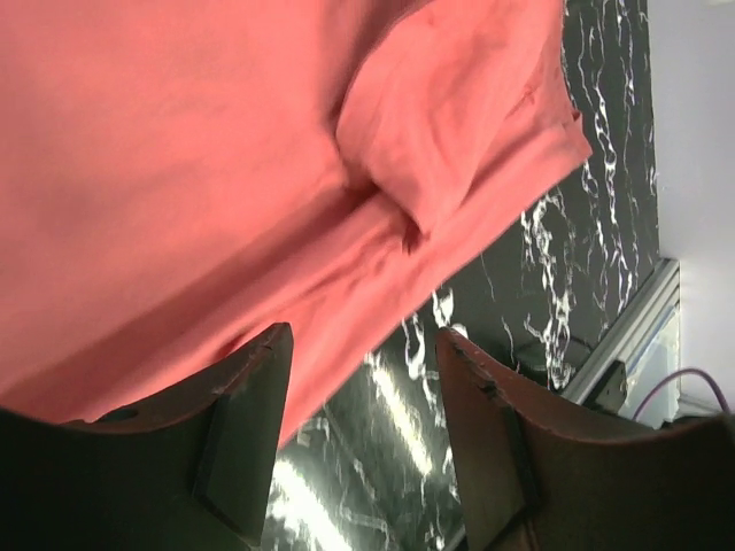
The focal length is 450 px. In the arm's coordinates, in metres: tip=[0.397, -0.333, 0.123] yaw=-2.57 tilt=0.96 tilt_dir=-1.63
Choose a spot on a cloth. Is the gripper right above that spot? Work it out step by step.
Cloth: at (225, 169)
Where the gripper would land: (237, 294)
Error right in the image ≈ -0.007 m
Error up in the image ≈ 0.060 m
Image right, in the arm's axes = (cos(yaw), sin(yaw)) = (cos(-2.57), sin(-2.57)) = (-0.841, -0.541)
Image up, in the arm's axes = (-sin(yaw), cos(yaw)) = (0.541, -0.841)
Move = error right · image right + error up · image up = -0.007 · (-0.841, -0.541) + 0.060 · (0.541, -0.841) = (0.038, -0.047) m
Goal = tip + move = (0.397, -0.333) + (0.038, -0.047) = (0.435, -0.380) m
Length of the move = √(0.038² + (-0.047)²) = 0.060 m
Lined up (within 0.02 m)? 0.060 ≥ 0.02, so no
